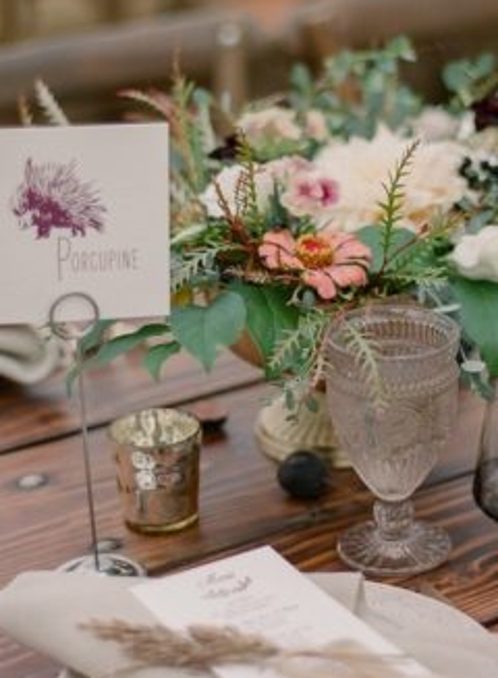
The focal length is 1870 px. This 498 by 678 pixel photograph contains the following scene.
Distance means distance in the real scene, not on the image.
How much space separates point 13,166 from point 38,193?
26 mm

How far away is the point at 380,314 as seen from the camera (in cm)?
130

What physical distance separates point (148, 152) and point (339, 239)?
0.50 feet

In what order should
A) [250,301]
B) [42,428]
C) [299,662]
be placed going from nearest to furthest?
[299,662] < [250,301] < [42,428]

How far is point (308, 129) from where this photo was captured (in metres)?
1.56

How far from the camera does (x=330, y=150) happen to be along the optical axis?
57.7 inches

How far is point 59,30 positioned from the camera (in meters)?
4.29

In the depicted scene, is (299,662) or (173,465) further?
(173,465)

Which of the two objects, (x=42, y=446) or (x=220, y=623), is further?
(x=42, y=446)

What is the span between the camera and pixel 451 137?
61.5 inches

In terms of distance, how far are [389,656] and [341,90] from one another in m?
0.76

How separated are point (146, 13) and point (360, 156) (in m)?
2.45

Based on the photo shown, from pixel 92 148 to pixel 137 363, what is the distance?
44 cm

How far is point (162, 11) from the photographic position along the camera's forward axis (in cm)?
407

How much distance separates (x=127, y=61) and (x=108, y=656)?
1.10 meters

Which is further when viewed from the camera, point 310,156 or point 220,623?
point 310,156

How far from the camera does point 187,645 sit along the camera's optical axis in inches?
45.2

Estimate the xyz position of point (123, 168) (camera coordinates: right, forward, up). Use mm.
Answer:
(-88, 1308, 119)

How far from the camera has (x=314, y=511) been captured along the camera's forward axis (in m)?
1.41

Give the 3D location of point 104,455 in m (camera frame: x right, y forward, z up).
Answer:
(-0.12, 1.55, -0.09)

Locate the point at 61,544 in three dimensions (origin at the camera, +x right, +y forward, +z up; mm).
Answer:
(-139, 1404, -152)

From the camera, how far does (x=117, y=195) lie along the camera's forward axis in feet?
4.28

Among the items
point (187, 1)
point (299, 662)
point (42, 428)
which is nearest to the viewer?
point (299, 662)
